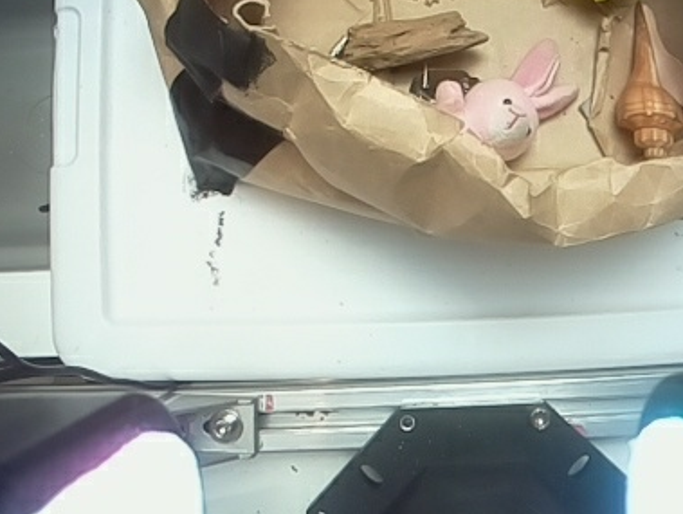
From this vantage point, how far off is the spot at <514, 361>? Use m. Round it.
0.29 m
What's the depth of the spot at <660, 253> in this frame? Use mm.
284 mm
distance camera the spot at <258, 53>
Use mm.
188 mm
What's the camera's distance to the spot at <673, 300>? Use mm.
284 mm
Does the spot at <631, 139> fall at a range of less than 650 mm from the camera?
yep
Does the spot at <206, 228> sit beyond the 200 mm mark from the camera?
yep
